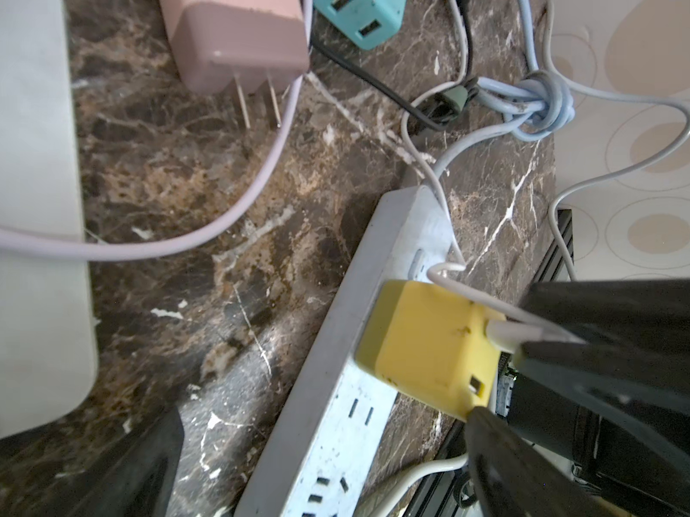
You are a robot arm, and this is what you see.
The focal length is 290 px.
What depth does the camera see the spot at 330,169 at?

about 5.7 inches

How far back from the lens is the spot at 444,431?

about 9.9 inches

whether the spot at 391,419 is farther from the viewer than the spot at 394,297
Return a boolean.

true

